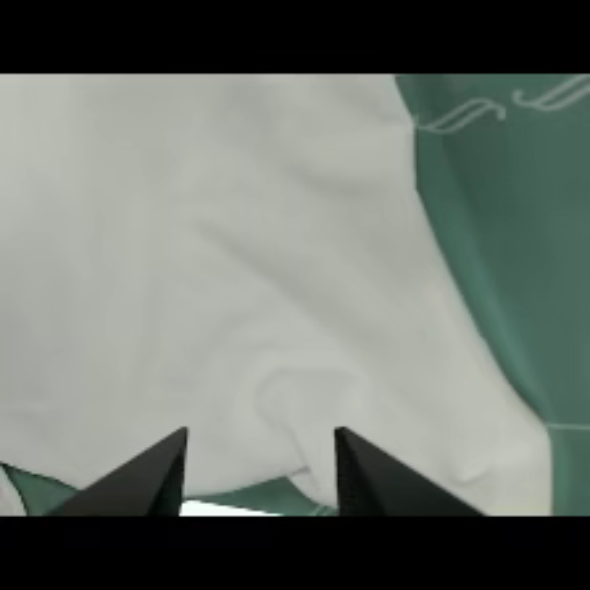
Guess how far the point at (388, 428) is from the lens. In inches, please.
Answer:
10.7 inches
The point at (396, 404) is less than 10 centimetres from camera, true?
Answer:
no
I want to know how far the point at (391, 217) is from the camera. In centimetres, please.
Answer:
24.6 centimetres
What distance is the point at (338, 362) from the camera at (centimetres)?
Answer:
27.8 centimetres
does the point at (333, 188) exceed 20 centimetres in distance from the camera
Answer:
yes
